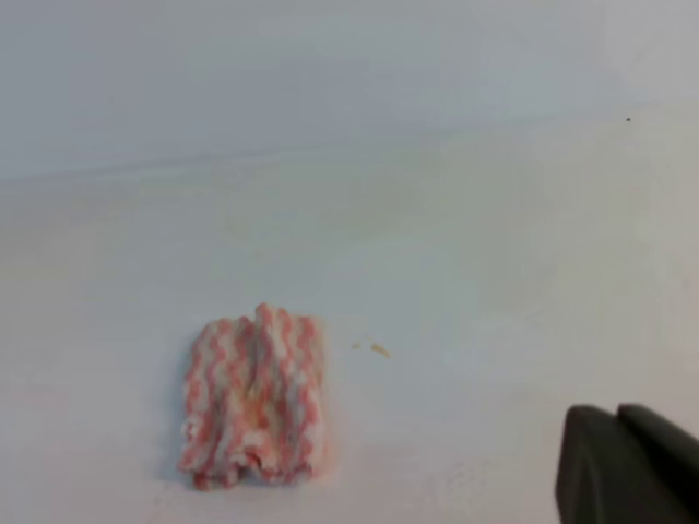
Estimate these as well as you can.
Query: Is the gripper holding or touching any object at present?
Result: No, the gripper does not appear to be holding or touching anything.
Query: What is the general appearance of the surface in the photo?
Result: Pale, smooth and plain
Query: Which one's nearer, pixel <139, 428> or pixel <228, 258>?
Result: pixel <139, 428>
Query: Does the rag seen at <253, 399> sit beyond the 650 millimetres mark from the camera?
Result: no
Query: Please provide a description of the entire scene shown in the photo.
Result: A crumpled cloth with a red and whitish pattern lies on a pale, smooth surface, with small brownish-orange marks beside it. A dark object, apparently part of the gripper, is visible in the lower right corner. The background beyond the surface is a plain, pale bluish-grey area.
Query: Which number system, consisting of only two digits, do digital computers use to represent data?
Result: The binary system
Query: Camera-wise, pixel <493, 294> or pixel <299, 185>, which is closer?
Result: pixel <493, 294>
